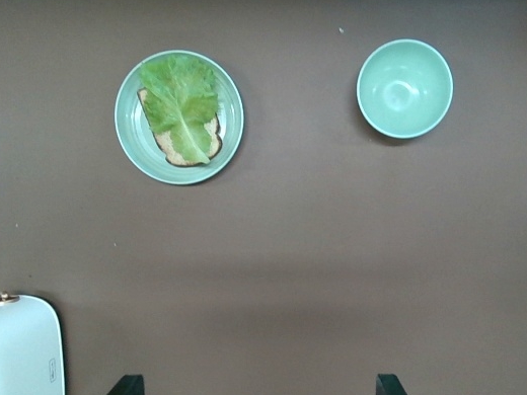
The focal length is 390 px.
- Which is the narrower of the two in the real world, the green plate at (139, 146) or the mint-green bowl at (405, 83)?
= mint-green bowl
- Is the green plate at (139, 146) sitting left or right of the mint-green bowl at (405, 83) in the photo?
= left
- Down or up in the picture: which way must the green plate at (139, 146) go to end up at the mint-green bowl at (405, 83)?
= up
